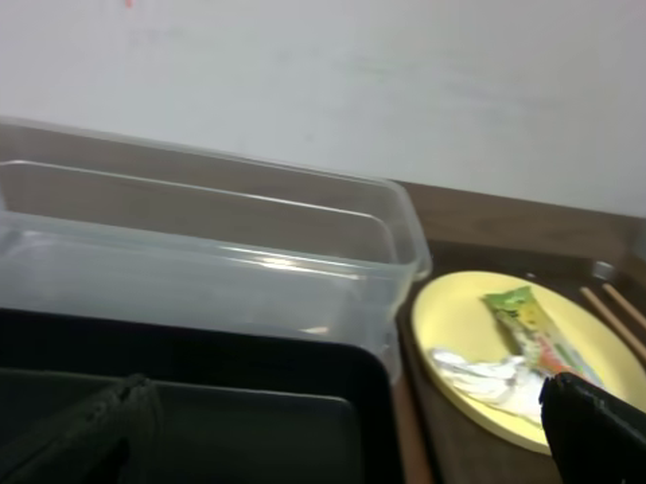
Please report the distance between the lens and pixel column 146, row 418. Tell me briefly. Depth: 3.6 in.
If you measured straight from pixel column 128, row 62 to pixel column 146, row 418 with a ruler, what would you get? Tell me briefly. 21.3 in
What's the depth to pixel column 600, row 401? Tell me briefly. Roughly 2.9 in.
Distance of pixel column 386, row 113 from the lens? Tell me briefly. Roughly 22.4 in from the viewpoint.
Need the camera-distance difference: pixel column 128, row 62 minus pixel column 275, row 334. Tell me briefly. Roughly 9.8 in.
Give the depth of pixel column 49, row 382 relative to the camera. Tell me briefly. Around 10.5 in.
